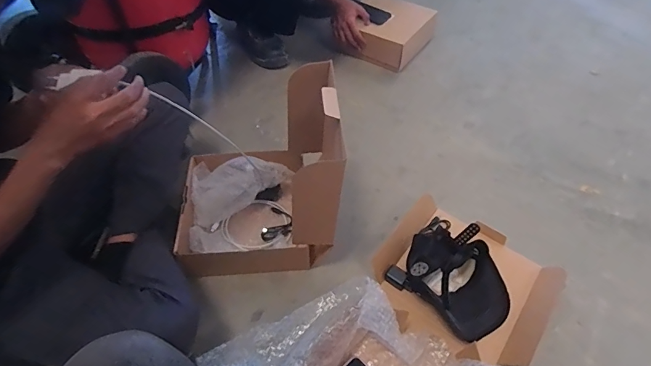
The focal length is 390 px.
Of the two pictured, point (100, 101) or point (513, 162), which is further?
point (513, 162)

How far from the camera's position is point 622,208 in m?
0.925

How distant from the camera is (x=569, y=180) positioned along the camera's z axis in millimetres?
985

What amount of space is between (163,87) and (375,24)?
2.379ft

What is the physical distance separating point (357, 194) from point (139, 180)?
498mm

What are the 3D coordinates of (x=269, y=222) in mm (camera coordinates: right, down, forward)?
(-128, 91, 897)

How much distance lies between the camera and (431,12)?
127.0 centimetres

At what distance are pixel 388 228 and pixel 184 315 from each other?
0.469 meters

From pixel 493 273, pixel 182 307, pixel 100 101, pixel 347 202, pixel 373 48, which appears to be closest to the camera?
pixel 100 101

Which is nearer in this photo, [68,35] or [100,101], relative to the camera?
[100,101]

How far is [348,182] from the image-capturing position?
0.971 m

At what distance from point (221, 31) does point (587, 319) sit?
135.3 centimetres

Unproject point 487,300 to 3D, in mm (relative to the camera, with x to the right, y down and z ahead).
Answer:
(313, 227, 753)

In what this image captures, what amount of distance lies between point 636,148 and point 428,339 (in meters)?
0.819

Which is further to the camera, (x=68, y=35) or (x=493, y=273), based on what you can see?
(x=68, y=35)

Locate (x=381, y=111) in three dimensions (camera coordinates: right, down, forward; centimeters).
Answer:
(16.2, -20.9, 113.6)

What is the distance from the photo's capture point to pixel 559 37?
1.326m

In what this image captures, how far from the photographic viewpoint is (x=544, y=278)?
0.784 m

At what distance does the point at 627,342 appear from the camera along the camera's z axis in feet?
2.408

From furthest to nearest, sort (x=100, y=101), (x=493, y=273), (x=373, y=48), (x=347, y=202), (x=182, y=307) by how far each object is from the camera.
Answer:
1. (x=373, y=48)
2. (x=347, y=202)
3. (x=493, y=273)
4. (x=182, y=307)
5. (x=100, y=101)

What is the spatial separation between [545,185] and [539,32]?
2.265ft

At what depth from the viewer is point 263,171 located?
2.885ft

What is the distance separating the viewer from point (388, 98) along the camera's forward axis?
1166 mm
